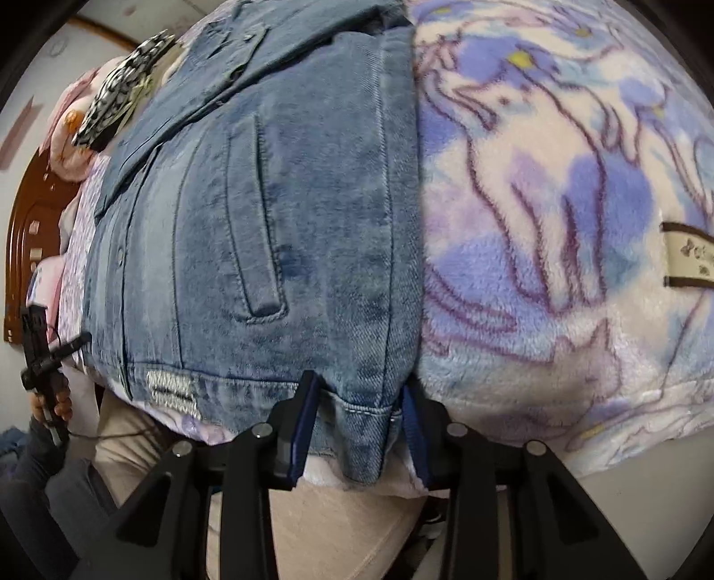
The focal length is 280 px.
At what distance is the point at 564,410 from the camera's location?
0.239ft

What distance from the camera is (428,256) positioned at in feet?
0.307

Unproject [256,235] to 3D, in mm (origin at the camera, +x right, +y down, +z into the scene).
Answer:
(-48, -34, 120)

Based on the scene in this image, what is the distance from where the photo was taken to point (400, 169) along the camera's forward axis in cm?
9.4

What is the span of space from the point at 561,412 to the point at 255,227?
0.151 metres

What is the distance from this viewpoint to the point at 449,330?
9.1cm

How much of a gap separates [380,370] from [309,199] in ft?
0.246

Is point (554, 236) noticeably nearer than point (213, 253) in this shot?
Yes

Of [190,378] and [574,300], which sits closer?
[574,300]

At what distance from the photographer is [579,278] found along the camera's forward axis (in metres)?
0.068

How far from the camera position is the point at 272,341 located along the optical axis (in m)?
0.118

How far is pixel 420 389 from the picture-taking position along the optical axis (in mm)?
96

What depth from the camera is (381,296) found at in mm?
97

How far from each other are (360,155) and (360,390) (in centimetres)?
9.3

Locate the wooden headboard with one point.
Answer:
[31,223]

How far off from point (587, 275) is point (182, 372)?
21.7 centimetres

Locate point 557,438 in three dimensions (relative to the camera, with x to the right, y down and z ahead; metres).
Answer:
(0.077, 0.051, 0.076)

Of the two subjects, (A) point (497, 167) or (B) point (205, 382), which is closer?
(A) point (497, 167)
